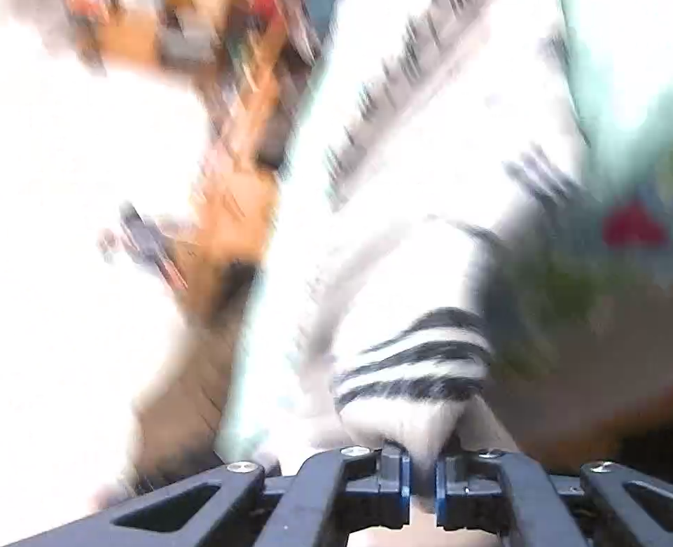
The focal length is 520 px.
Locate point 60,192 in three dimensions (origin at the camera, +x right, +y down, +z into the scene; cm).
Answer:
(-138.1, -40.9, 232.0)

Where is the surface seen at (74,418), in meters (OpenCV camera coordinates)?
(-1.097, 0.563, 1.901)

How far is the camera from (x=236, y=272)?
168.8cm

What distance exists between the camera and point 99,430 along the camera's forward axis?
1.918 m

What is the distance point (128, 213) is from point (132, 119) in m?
0.669

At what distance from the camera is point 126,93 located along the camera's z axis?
274.2 centimetres

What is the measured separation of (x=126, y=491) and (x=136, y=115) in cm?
196.8

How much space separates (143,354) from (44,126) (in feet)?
4.644

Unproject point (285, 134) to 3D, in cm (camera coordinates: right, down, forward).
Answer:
(-28.4, -73.3, 270.5)

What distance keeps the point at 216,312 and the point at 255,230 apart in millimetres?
330

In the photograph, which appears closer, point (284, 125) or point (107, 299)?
point (107, 299)

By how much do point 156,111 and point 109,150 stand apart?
0.390 metres

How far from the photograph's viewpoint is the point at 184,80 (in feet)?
9.340

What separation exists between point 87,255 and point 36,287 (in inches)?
11.27

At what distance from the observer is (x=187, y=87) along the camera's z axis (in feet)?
9.457

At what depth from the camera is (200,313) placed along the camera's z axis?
7.026 feet

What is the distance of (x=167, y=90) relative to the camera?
285.6cm

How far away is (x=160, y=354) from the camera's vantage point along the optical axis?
2151mm

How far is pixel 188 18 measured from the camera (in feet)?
8.250

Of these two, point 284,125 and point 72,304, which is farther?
point 284,125
